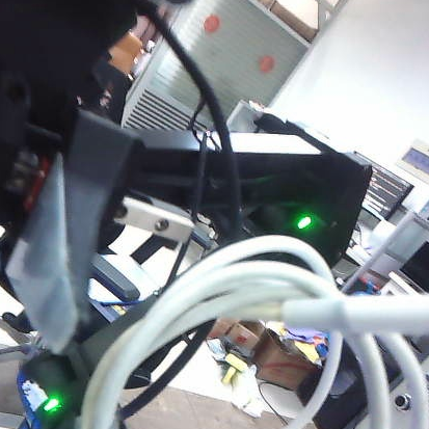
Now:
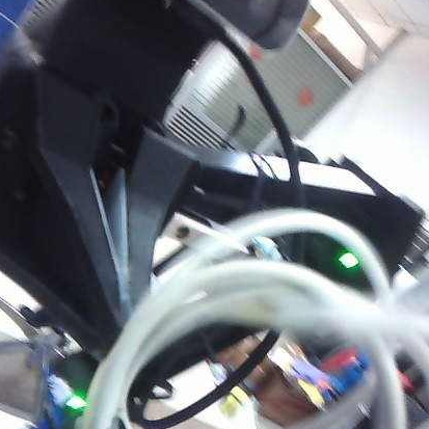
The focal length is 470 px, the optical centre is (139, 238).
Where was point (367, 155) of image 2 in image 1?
[333, 113]
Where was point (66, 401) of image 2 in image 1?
[44, 405]
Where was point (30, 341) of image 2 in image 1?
[22, 347]
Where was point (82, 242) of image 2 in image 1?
moved
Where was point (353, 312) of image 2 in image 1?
moved
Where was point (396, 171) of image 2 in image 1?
[363, 125]
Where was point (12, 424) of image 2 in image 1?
out of view
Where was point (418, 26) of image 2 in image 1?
out of view
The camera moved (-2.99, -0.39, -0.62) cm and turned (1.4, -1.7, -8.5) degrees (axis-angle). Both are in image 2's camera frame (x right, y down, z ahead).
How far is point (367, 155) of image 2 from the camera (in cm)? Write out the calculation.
In image 1: (333, 113)
Lens distortion: small
With the camera's turn undone = (333, 113) rotated by (-1.4, 1.7, 8.5) degrees = (364, 155)
Disparity in x = 364 − 367 = -3 px, too small to triangulate
Estimated depth ≈ 476.5 cm
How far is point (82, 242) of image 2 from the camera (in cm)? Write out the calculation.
In image 1: it moved, so can't triangulate
Estimated depth ≈ 13.5 cm
